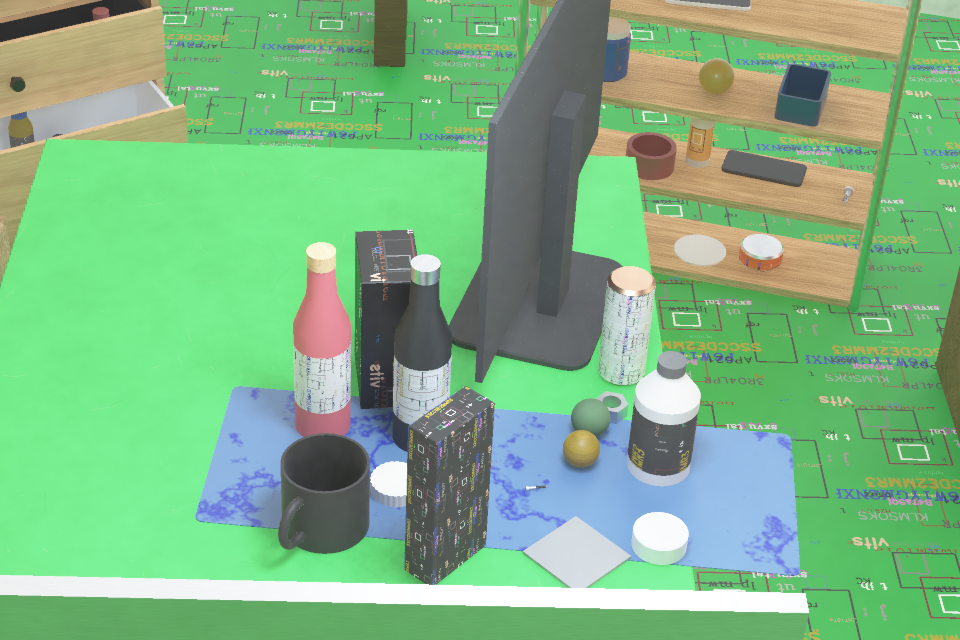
Query: What width must the gripper clear to close on the can seen at 626,325?
Result: Best guess: 0.05 metres.
Query: What depth does the camera see the ball seen at 591,416 at?
Result: 2.04 metres, roughly.
Query: Determine whether the bottle seen at 664,423 is narrower than 0.16 metres.
Result: yes
Query: the cylinder seen at 659,538 how wide
Result: Looks like 0.06 metres.
